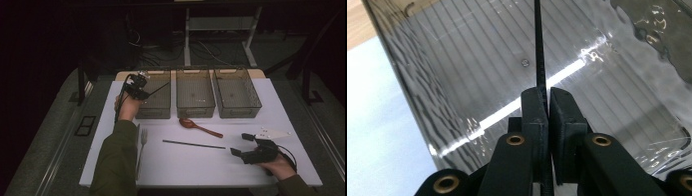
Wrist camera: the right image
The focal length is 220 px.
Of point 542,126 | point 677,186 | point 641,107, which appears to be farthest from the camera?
point 641,107

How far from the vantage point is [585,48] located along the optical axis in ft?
0.632

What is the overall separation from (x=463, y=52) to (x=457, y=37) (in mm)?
18

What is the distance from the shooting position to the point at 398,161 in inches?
7.44

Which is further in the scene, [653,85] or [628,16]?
[653,85]

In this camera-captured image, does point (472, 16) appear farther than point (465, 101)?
Yes

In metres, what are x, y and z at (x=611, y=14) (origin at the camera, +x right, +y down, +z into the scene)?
(0.075, -0.067, 0.171)

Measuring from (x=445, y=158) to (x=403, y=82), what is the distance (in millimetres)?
47

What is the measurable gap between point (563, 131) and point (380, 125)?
7.40 inches

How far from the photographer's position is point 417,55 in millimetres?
186

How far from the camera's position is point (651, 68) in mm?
166

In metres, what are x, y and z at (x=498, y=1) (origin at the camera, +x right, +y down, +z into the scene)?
(-0.021, -0.098, 0.218)

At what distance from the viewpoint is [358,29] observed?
0.764 feet

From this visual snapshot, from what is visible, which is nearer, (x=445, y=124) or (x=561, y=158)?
(x=561, y=158)

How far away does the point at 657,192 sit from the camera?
0.050 meters

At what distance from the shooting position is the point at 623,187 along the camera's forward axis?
0.169ft

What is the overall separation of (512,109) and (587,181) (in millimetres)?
122

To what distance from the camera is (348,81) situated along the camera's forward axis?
0.217m

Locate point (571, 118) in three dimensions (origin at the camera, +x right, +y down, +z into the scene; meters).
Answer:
(0.019, 0.007, 0.079)

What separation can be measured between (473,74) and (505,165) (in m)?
0.150

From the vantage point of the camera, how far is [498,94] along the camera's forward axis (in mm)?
192

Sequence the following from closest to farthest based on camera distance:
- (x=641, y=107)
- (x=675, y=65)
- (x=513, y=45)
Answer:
(x=675, y=65) < (x=641, y=107) < (x=513, y=45)

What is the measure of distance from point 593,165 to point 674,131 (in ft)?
0.475
